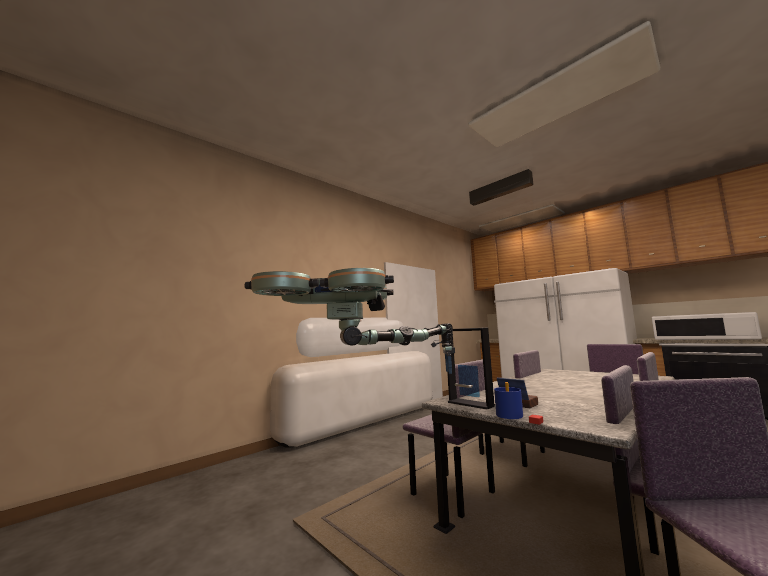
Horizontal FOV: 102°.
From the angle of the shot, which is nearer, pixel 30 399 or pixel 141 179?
pixel 30 399

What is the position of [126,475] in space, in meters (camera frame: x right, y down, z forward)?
(-2.102, 1.531, 2.558)

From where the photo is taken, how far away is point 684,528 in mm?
1082

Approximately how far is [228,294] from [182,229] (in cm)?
75.4

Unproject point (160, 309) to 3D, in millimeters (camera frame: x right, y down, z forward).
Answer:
(-2033, 196, 2851)

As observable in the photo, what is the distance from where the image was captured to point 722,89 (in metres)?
2.84

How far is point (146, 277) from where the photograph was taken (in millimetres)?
2808

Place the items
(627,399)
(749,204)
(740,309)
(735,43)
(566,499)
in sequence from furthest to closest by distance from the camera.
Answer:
(740,309)
(749,204)
(735,43)
(566,499)
(627,399)

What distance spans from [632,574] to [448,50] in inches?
123.41

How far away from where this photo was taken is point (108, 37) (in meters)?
2.13

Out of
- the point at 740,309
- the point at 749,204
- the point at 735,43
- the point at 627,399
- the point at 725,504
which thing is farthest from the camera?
the point at 740,309

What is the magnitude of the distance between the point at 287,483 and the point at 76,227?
268.7 cm

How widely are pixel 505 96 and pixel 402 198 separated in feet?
7.52

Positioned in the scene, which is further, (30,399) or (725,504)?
(30,399)

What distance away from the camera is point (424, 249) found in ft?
18.54

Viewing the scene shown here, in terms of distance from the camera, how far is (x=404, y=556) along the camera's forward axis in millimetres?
1655

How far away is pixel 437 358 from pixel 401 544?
3.81 metres

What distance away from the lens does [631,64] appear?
243.6 cm

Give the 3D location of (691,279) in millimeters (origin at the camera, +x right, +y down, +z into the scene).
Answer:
(4731, -131, 4821)

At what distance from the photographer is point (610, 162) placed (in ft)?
13.36

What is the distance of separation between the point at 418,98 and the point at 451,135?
70.1cm

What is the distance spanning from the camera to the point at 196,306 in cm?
305.2

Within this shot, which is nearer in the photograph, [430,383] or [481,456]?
[481,456]
